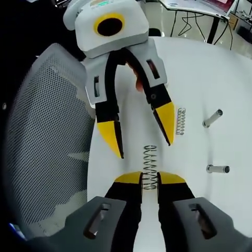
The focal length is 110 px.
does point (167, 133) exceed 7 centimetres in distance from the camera Yes
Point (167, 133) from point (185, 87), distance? The Euclidean distance from point (167, 133) to point (185, 87) measures 17 centimetres.
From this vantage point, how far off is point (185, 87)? In camera coordinates, point (185, 87) has a depth of 22 centimetres.
